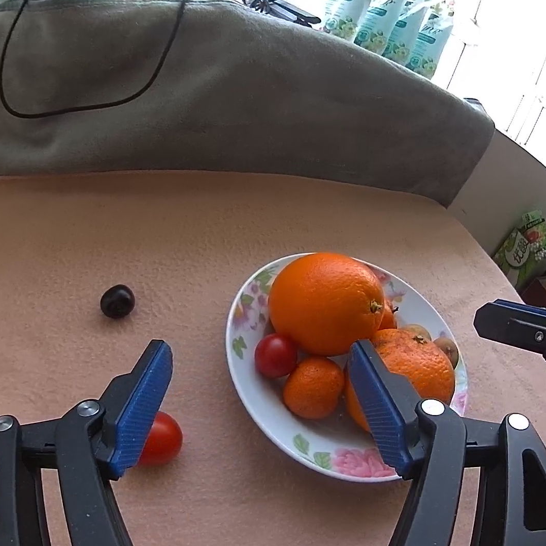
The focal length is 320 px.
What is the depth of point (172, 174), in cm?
31.3
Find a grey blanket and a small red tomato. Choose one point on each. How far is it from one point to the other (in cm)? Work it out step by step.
Grey blanket: pixel (250, 92), depth ~ 27.1 cm
Small red tomato: pixel (276, 352), depth ~ 17.0 cm
Offset across the image ~ 21.2 cm
Depth offset = 27.1 - 17.0 = 10.1 cm
Total distance = sqrt(offset across the image**2 + depth offset**2) = sqrt(21.2**2 + 10.1**2) = 23.5 cm
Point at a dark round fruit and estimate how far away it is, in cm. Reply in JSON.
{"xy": [118, 299], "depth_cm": 19.1}
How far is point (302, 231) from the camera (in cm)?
32.1
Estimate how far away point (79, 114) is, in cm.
24.1
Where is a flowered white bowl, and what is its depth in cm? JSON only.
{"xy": [331, 446], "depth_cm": 15.0}
